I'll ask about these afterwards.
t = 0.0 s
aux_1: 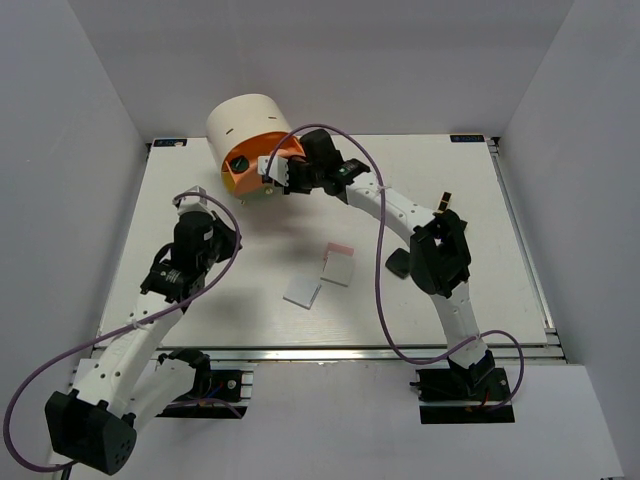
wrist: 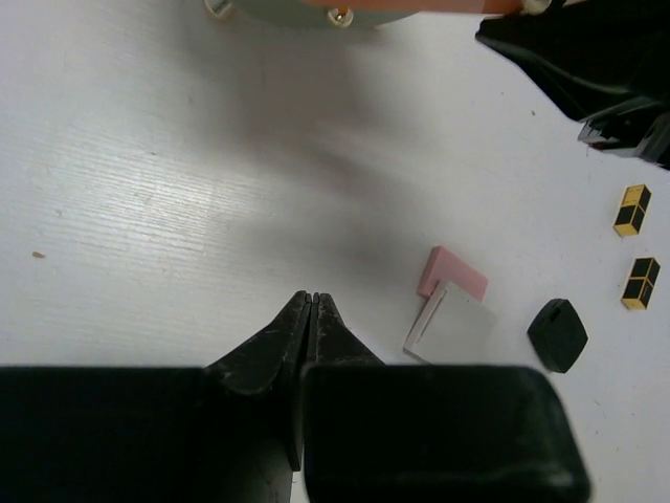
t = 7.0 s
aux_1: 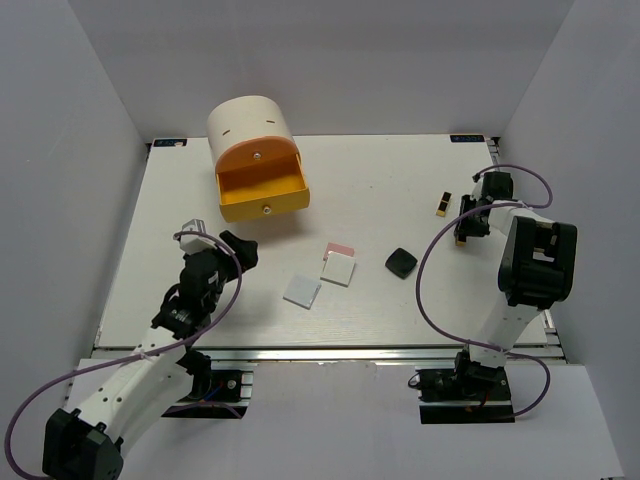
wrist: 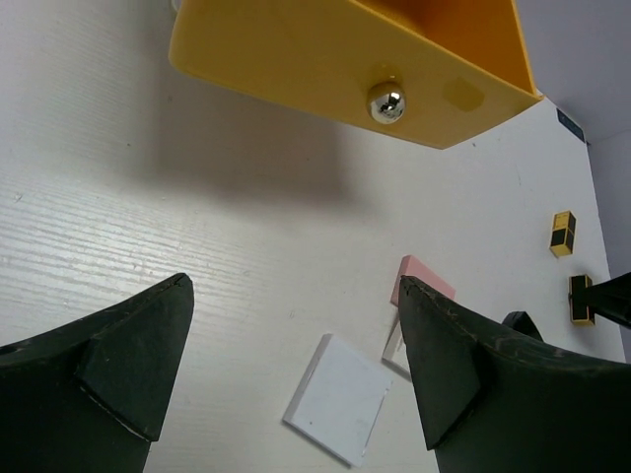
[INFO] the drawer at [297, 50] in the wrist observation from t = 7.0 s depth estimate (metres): 0.19
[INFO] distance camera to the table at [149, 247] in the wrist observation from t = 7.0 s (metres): 0.26
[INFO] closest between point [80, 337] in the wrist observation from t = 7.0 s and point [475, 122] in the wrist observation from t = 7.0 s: point [80, 337] in the wrist observation from t = 7.0 s
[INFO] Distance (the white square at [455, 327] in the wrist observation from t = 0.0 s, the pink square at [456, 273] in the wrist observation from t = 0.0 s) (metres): 0.06
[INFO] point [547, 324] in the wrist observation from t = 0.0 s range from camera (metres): 0.46
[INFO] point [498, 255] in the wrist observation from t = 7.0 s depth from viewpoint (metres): 0.50
